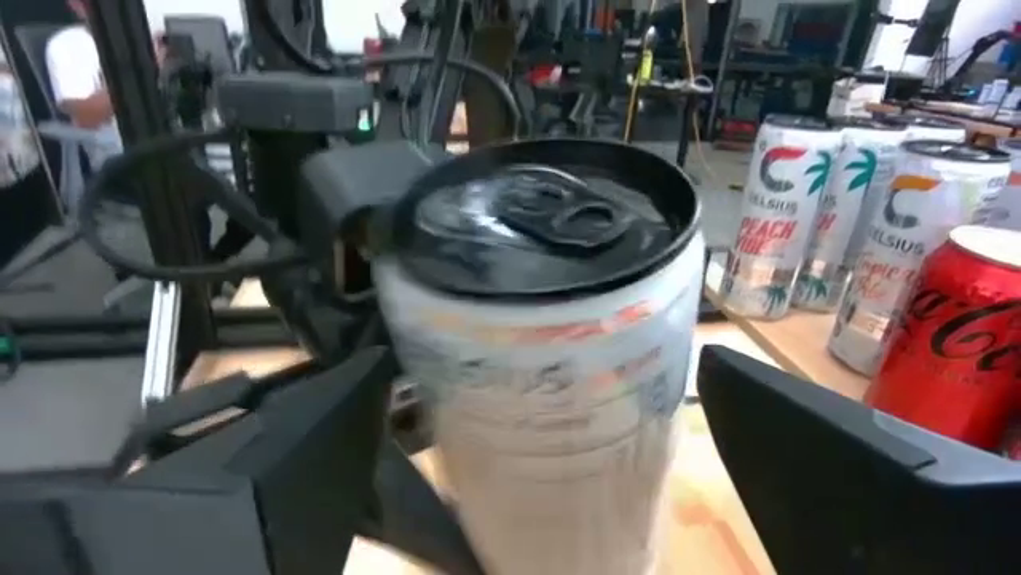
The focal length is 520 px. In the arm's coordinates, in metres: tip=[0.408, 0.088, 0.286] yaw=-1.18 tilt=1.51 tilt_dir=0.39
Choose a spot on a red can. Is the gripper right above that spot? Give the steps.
Red can: at (948, 377)
Where the gripper would land: (557, 372)
Offset right in the picture ≈ 0.217 m
Offset up in the picture ≈ 0.130 m
Picture right, in the arm's axes = (cos(yaw), sin(yaw)) = (cos(-1.18), sin(-1.18)) = (0.381, -0.925)
Picture up, in the arm's axes = (-sin(yaw), cos(yaw)) = (0.925, 0.381)
Move = offset right * picture right + offset up * picture up = 0.217 * (0.381, -0.925) + 0.130 * (0.925, 0.381) = (0.203, -0.151) m
Goal = tip + move = (0.408, 0.088) + (0.203, -0.151) = (0.611, -0.063) m
Distance to move = sqrt(0.203^2 + (-0.151)^2) = 0.253 m
Lined up (within 0.02 m)? 0.253 >= 0.02, so no
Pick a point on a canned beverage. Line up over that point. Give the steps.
Canned beverage: at (870, 136)
Where the gripper would land: (557, 372)
Offset right in the picture ≈ 0.256 m
Offset up in the picture ≈ 0.299 m
Picture right, in the arm's axes = (cos(yaw), sin(yaw)) = (cos(-1.18), sin(-1.18)) = (0.381, -0.925)
Picture up, in the arm's axes = (-sin(yaw), cos(yaw)) = (0.925, 0.381)
Move = offset right * picture right + offset up * picture up = 0.256 * (0.381, -0.925) + 0.299 * (0.925, 0.381) = (0.374, -0.123) m
Goal = tip + move = (0.408, 0.088) + (0.374, -0.123) = (0.782, -0.035) m
Distance to move = sqrt(0.374^2 + (-0.123)^2) = 0.394 m
Already lined up (within 0.02 m)? 0.394 >= 0.02, so no
